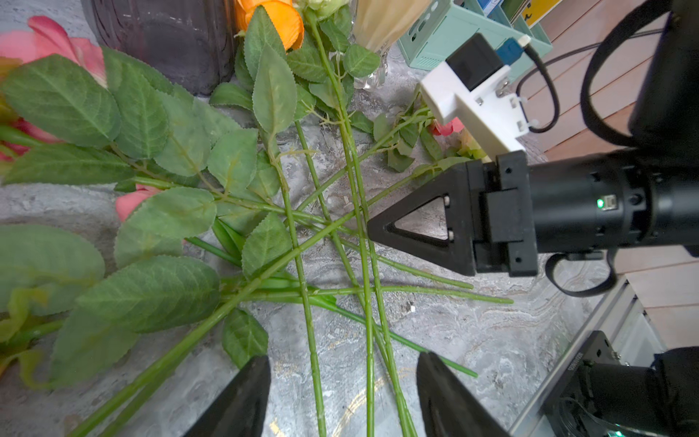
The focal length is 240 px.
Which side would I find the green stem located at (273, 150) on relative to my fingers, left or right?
In this image, the green stem located at (273, 150) sits on the gripper's left.
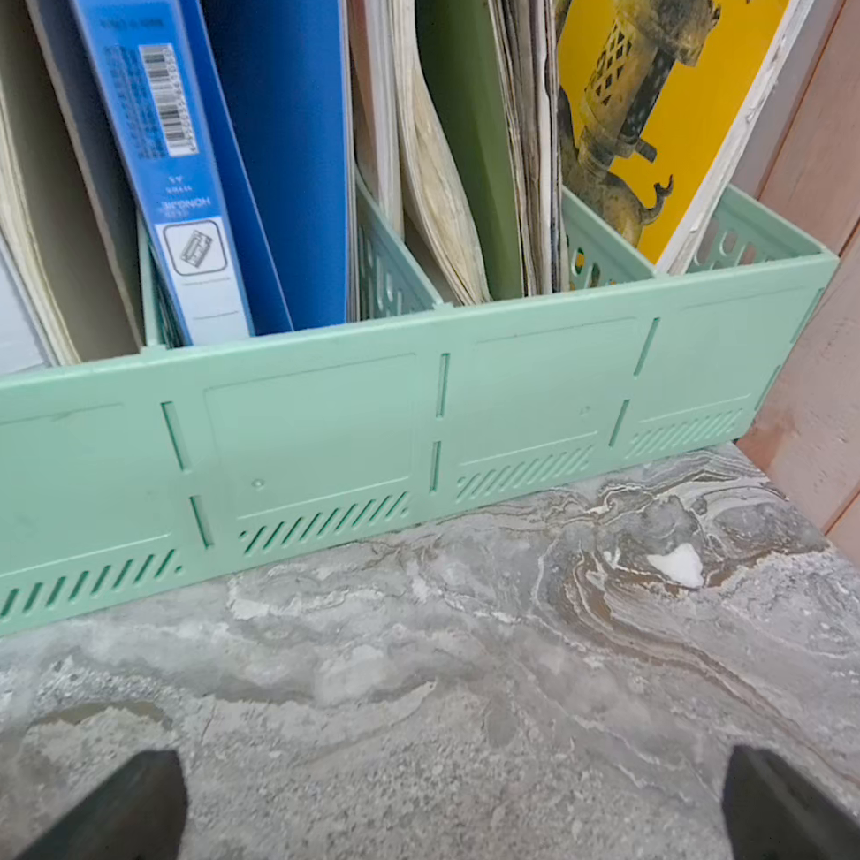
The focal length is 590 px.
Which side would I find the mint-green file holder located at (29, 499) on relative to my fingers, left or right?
In this image, the mint-green file holder located at (29, 499) sits on the gripper's left.
